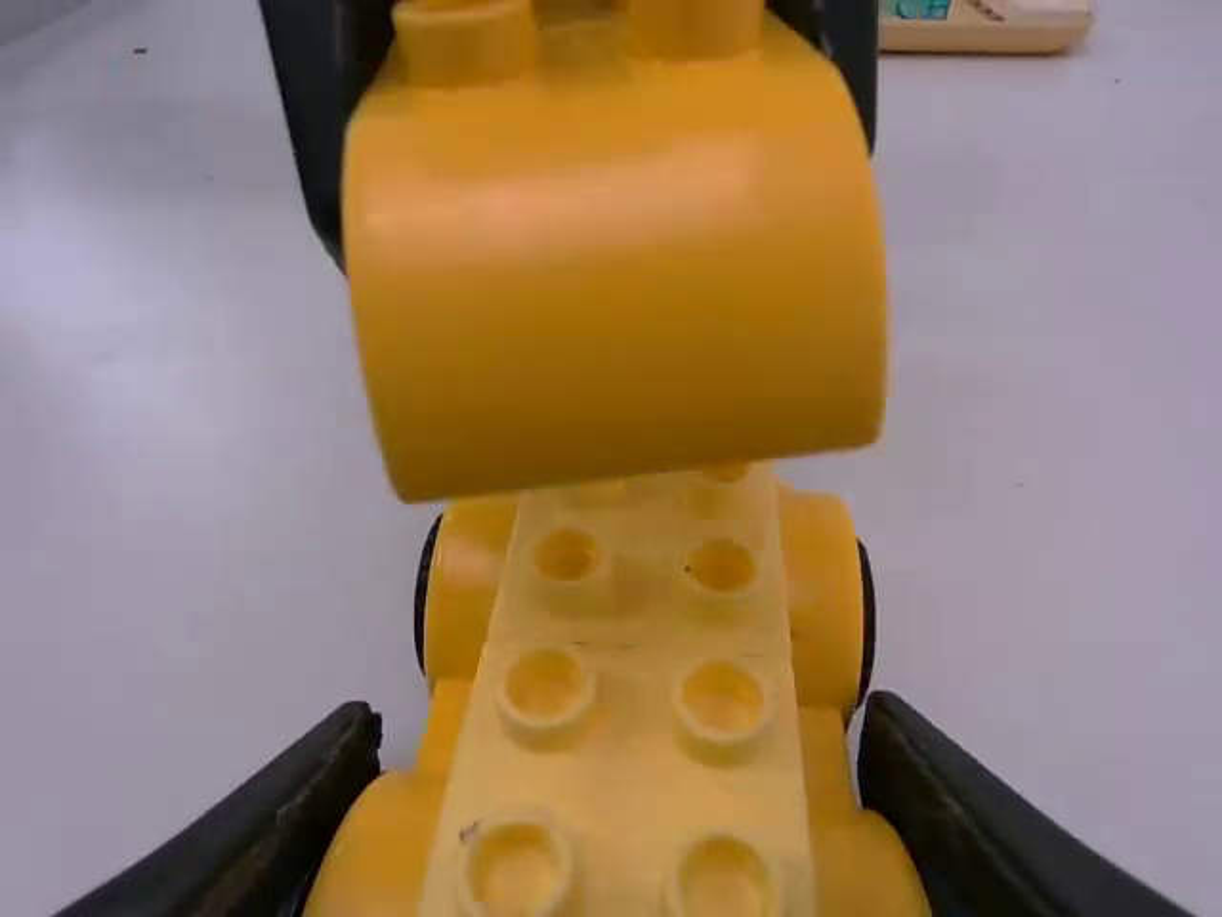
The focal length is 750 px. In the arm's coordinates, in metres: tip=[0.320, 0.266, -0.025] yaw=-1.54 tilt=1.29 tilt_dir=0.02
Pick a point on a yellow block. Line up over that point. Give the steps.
Yellow block: at (613, 243)
Where the gripper would land: (618, 742)
Gap right in the picture ≈ -0.002 m
Gap up in the picture ≈ -0.004 m
Picture right, in the arm's axes = (cos(yaw), sin(yaw)) = (cos(-1.54), sin(-1.54)) = (0.031, -1.000)
Picture up, in the arm's axes = (-sin(yaw), cos(yaw)) = (1.000, 0.031)
Move = gap right · picture right + gap up · picture up = -0.002 · (0.031, -1.000) + (-0.004) · (1.000, 0.031) = (-0.004, 0.002) m
New position = tip + move = (0.320, 0.266) + (-0.004, 0.002) = (0.316, 0.268) m
Distance to move = √((-0.004)² + 0.002²) = 0.004 m
Lined up already (within 0.02 m)? 0.004 < 0.02, so yes
